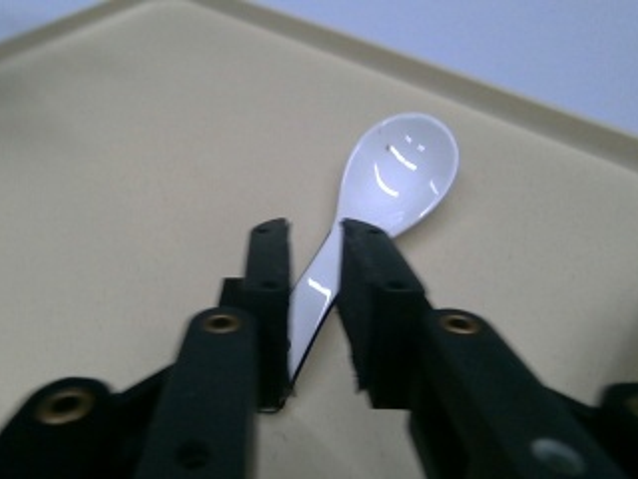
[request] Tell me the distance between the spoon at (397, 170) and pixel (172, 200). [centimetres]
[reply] about 9.9 cm
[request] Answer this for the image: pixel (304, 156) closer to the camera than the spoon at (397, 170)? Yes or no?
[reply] no
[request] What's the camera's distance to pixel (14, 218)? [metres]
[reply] about 0.183 m
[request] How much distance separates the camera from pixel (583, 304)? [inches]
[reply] about 6.3 in
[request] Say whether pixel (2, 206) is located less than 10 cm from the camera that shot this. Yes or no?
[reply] no
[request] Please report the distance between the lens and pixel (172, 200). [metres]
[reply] about 0.192 m
